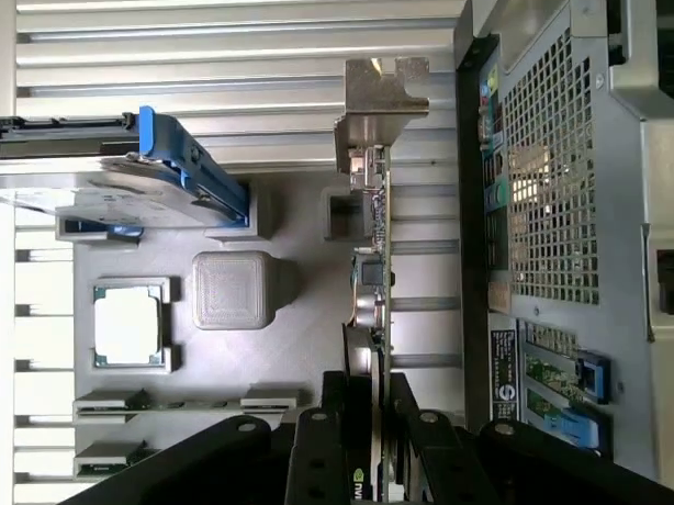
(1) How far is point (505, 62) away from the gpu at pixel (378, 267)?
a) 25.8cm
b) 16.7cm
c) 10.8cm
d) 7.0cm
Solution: b)
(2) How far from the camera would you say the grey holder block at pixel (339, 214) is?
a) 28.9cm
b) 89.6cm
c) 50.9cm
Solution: a)
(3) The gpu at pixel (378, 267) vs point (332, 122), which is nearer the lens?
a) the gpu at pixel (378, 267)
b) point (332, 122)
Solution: a)
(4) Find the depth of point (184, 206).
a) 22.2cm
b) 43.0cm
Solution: a)
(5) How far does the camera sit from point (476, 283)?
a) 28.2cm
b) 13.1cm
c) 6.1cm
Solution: a)
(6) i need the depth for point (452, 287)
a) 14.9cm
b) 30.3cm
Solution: b)
